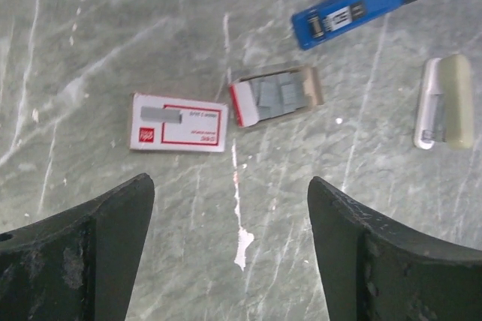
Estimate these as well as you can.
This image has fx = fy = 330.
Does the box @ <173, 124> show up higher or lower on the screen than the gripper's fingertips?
Higher
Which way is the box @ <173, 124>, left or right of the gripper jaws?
Left
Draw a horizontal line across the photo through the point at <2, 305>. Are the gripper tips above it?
Yes
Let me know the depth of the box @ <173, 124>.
0.226 m
